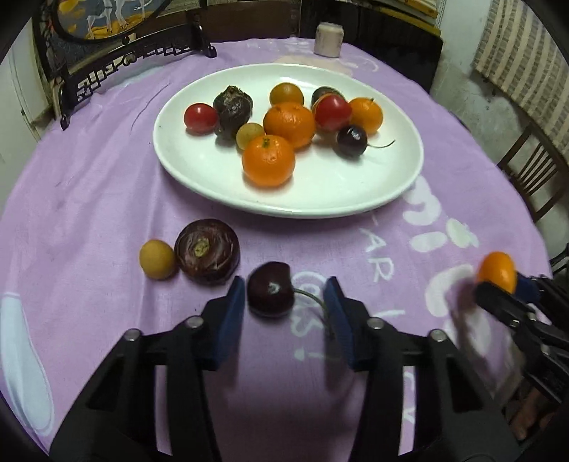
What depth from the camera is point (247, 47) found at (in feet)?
1.346

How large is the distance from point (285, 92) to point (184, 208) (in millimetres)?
144

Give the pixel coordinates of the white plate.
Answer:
(185, 170)

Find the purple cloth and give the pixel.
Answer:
(89, 177)

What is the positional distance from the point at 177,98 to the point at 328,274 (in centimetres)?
22.2

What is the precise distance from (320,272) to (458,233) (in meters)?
0.141

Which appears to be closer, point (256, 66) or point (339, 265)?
point (339, 265)

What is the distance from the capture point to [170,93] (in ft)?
0.825

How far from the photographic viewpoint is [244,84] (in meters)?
0.235

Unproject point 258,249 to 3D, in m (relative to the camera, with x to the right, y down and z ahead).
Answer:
(-0.017, 0.015, 0.139)

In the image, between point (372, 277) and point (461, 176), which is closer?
point (372, 277)

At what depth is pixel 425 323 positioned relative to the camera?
0.118m

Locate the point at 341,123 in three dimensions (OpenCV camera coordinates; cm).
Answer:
(4.7, -8.4, 16.2)

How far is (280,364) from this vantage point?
10.4 cm

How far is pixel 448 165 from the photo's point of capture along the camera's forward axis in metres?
0.204

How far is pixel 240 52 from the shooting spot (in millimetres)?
377

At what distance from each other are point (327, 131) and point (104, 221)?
8.78 inches

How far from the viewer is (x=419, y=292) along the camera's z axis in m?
0.130

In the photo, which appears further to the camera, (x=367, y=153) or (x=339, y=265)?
(x=367, y=153)
